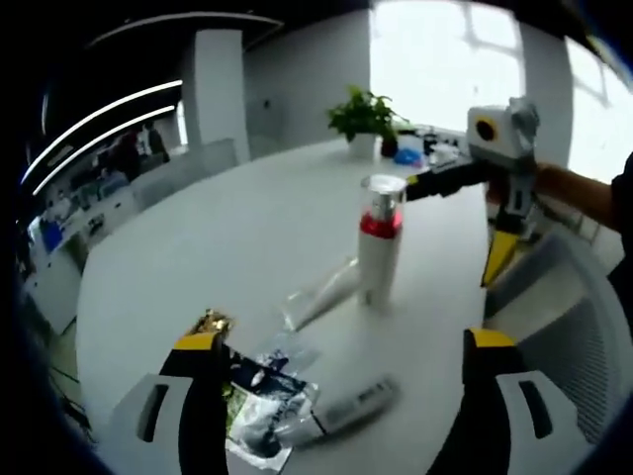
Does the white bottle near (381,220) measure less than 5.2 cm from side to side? yes
